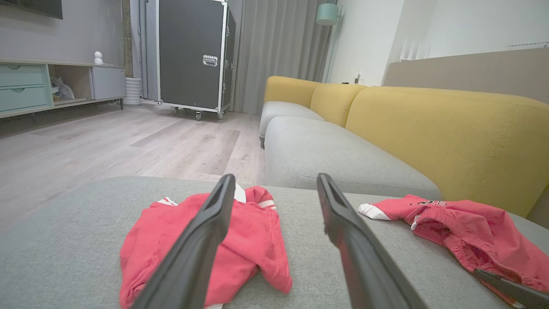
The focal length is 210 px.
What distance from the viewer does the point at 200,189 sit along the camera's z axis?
402mm

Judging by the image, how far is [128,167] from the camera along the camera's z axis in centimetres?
118.4

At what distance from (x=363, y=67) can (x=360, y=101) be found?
857 mm

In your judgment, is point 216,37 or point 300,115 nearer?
point 300,115

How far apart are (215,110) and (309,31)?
2060 mm

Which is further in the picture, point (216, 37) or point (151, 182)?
point (216, 37)

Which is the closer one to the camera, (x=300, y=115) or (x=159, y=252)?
(x=159, y=252)

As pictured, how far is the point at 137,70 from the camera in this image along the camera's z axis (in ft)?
10.33

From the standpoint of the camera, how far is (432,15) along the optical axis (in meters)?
1.60

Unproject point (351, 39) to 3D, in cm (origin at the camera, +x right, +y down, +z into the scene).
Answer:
(92.9, -150.1, 248.4)

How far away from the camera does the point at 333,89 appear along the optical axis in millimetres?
2031

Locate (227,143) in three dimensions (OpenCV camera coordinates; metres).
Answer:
(-0.418, -0.177, 1.840)

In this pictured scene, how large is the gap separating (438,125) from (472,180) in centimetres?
25.3

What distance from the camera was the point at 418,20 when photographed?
5.269 feet

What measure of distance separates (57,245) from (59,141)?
166.9cm

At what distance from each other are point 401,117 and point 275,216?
101.2 cm

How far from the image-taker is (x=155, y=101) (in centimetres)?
322.6

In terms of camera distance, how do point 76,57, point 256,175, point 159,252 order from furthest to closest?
point 76,57
point 256,175
point 159,252

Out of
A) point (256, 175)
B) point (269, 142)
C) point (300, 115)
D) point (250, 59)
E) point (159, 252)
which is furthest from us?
point (250, 59)

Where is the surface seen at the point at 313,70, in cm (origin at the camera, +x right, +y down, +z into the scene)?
(63.8, -154.8, 344.5)

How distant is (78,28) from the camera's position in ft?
6.63

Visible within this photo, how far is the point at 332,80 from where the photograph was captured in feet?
9.80

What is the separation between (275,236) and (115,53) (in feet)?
11.43
